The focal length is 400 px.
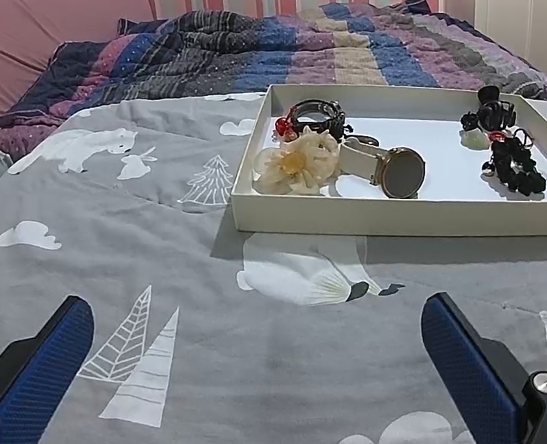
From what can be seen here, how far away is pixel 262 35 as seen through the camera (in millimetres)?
1596

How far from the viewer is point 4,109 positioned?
1290 mm

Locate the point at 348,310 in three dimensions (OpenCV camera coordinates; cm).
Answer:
(4.6, 5.5, 24.1)

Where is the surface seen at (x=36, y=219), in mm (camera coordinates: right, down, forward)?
(-218, 1, 325)

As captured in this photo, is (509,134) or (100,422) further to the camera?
(509,134)

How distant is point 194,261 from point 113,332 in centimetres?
7.9

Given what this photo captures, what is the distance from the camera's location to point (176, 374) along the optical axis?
20.9 centimetres

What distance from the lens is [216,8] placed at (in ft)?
8.636

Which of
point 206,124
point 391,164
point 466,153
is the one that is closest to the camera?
point 391,164

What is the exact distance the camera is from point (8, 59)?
1.302m

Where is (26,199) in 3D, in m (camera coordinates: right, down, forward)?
(-0.251, -0.019, 0.353)

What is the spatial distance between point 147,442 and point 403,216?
0.220 metres

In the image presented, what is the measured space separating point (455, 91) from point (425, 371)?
36.6 cm

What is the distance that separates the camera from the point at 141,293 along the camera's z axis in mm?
258

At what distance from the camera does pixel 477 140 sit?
0.391 m

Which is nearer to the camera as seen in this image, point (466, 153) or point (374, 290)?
point (374, 290)

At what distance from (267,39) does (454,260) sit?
1.543m

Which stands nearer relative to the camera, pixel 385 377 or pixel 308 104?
pixel 385 377

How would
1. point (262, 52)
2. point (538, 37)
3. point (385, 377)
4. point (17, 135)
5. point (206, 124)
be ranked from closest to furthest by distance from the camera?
point (385, 377), point (206, 124), point (17, 135), point (262, 52), point (538, 37)

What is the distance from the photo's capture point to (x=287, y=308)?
246 mm

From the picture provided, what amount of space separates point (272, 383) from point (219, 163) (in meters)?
0.242

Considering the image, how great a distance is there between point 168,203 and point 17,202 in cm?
16.9

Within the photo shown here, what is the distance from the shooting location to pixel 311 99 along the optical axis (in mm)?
469
